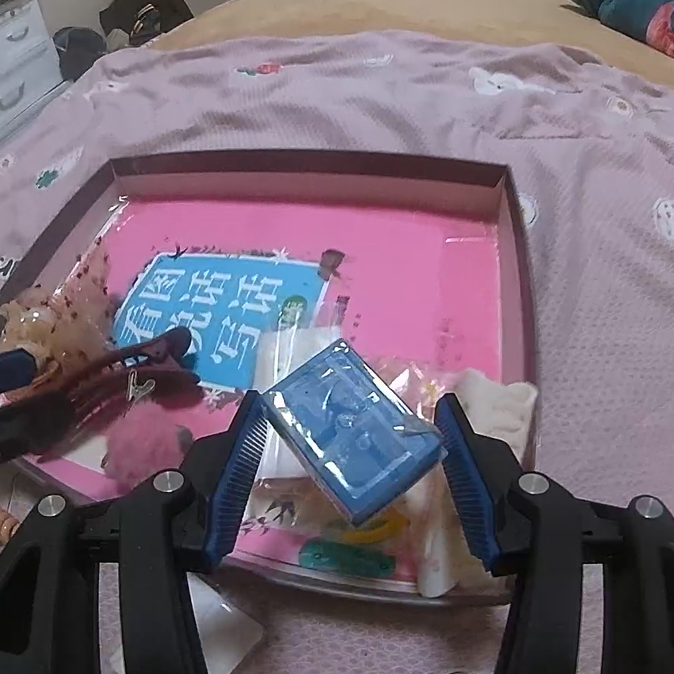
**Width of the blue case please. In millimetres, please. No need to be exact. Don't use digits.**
twenty-nine millimetres

